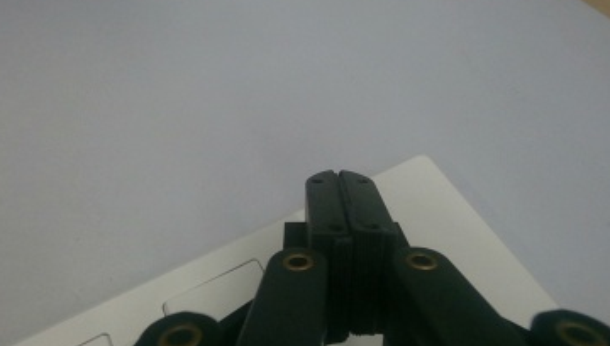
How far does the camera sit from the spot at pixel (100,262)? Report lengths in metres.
0.131 metres.
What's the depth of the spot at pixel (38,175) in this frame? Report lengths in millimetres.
It's 146 millimetres away.
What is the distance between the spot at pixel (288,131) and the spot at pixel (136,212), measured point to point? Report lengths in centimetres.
Roughly 7.7 centimetres.
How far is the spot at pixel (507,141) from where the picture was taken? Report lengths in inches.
I'd estimate 7.7 inches.
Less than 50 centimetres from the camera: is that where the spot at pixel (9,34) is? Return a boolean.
True
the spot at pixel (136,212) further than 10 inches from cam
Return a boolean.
False
